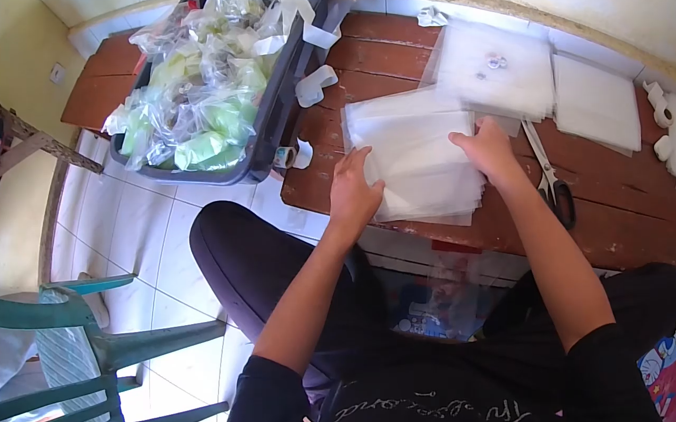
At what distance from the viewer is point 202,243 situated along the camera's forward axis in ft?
1.568

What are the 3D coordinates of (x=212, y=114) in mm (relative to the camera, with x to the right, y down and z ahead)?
(-191, -137, 438)

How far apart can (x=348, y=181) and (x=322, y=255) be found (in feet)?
0.370

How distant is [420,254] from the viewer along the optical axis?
76.9cm

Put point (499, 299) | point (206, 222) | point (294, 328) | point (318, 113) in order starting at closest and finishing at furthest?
1. point (294, 328)
2. point (206, 222)
3. point (318, 113)
4. point (499, 299)

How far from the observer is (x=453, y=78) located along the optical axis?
1.716ft

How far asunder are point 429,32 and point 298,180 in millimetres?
388

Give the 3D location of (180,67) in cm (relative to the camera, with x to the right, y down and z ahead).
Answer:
(-29.0, -24.1, 48.2)

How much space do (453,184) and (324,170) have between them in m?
0.219

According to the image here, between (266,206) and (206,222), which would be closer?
(206,222)

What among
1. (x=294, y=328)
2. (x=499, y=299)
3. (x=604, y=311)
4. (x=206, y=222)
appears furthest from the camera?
(x=499, y=299)

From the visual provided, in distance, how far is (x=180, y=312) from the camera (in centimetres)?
91.0

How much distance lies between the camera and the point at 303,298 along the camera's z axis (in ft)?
1.315

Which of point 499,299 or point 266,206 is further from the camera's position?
point 266,206

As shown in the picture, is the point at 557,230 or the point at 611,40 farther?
the point at 611,40

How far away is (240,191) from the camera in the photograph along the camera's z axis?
36.35 inches

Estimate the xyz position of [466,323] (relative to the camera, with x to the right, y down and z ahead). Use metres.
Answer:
(0.297, 0.276, 0.699)

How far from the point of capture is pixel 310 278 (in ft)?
1.356

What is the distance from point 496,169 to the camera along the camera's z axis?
36.8 cm

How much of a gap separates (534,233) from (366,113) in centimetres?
34.5

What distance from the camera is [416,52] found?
1.819 ft

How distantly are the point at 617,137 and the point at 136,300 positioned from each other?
142.3cm

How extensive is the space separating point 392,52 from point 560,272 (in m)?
0.491
